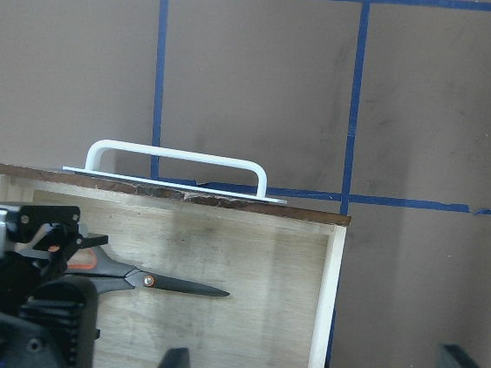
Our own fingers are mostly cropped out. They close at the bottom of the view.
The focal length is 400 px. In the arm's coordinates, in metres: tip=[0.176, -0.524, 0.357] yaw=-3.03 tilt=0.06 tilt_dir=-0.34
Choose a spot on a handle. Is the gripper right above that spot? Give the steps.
Handle: pixel (95, 153)
Going straight down, the gripper lands at: (307, 249)
Error right in the picture ≈ -0.189 m
Error up in the picture ≈ 0.097 m
Picture right, in the arm's axes = (cos(yaw), sin(yaw)) = (cos(-3.03), sin(-3.03)) = (-0.994, -0.111)
Picture up, in the arm's axes = (-sin(yaw), cos(yaw)) = (0.111, -0.994)
Move = error right × picture right + error up × picture up = -0.189 × (-0.994, -0.111) + 0.097 × (0.111, -0.994) = (0.199, -0.075) m
Goal = tip + move = (0.176, -0.524) + (0.199, -0.075) = (0.375, -0.599) m
Length of the move = √(0.199² + (-0.075)²) = 0.213 m
Lined up (within 0.02 m)? 0.213 ≥ 0.02, so no
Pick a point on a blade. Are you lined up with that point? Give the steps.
Blade: pixel (141, 279)
Going straight down, the gripper lands at: (307, 249)
Error right in the picture ≈ -0.161 m
Error up in the picture ≈ -0.024 m
Picture right, in the arm's axes = (cos(yaw), sin(yaw)) = (cos(-3.03), sin(-3.03)) = (-0.994, -0.111)
Picture up, in the arm's axes = (-sin(yaw), cos(yaw)) = (0.111, -0.994)
Move = error right × picture right + error up × picture up = -0.161 × (-0.994, -0.111) + (-0.024) × (0.111, -0.994) = (0.157, 0.042) m
Goal = tip + move = (0.176, -0.524) + (0.157, 0.042) = (0.333, -0.482) m
Length of the move = √(0.157² + 0.042²) = 0.163 m
Lined up (within 0.02 m)? 0.163 ≥ 0.02, so no
